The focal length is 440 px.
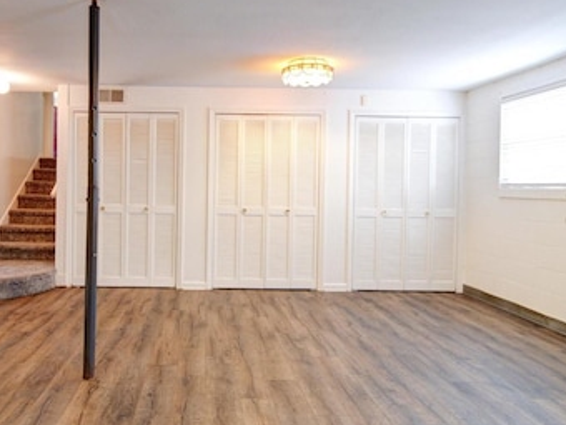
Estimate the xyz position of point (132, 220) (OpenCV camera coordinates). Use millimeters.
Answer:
(-1814, 97, 4934)

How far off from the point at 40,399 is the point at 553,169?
453cm

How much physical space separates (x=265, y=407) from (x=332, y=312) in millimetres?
2135

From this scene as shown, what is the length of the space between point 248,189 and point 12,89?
123 inches

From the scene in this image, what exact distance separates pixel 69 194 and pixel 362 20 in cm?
365

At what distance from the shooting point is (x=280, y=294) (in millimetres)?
5160

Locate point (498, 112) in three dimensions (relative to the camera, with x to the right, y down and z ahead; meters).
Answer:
(2.17, -1.07, 5.05)

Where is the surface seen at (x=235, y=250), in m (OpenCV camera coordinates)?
(-0.61, 0.45, 5.20)

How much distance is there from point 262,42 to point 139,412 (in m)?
2.74

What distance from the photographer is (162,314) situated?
406 cm

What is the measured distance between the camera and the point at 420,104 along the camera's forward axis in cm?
546

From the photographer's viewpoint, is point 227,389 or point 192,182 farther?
point 192,182

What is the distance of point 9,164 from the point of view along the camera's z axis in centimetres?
551

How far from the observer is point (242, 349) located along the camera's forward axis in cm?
332

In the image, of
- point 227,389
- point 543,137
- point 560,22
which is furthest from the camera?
point 543,137

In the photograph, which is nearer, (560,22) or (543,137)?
(560,22)

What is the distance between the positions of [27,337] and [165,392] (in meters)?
1.46

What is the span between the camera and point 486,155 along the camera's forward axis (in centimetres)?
526

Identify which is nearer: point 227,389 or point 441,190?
point 227,389

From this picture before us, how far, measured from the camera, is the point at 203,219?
5078mm

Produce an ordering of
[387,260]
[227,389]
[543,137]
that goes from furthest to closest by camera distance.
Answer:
[387,260] > [543,137] > [227,389]

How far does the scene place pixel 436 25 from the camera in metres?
3.27

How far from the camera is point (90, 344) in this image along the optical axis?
2.59 meters
